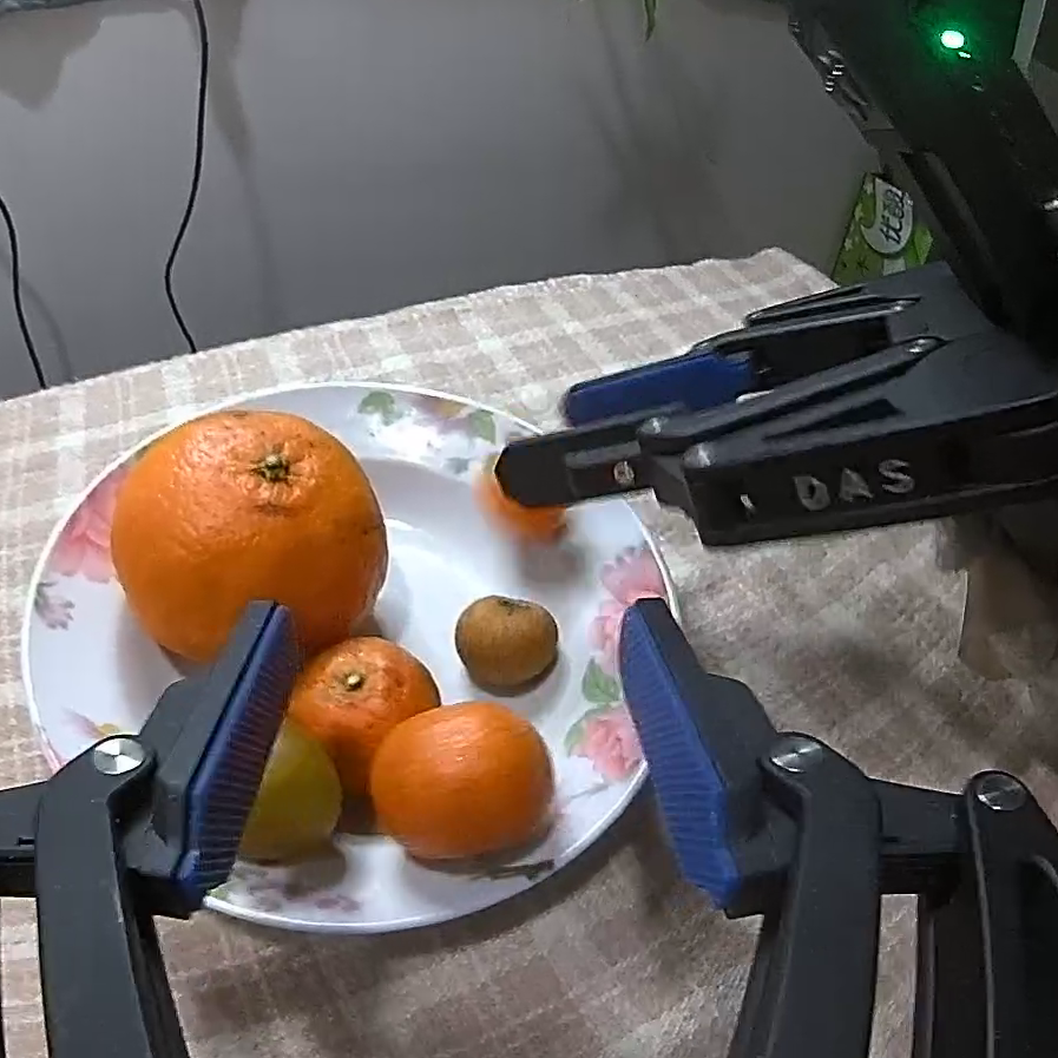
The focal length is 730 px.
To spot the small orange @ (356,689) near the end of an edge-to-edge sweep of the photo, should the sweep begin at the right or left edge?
right
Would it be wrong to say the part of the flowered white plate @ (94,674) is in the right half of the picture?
yes
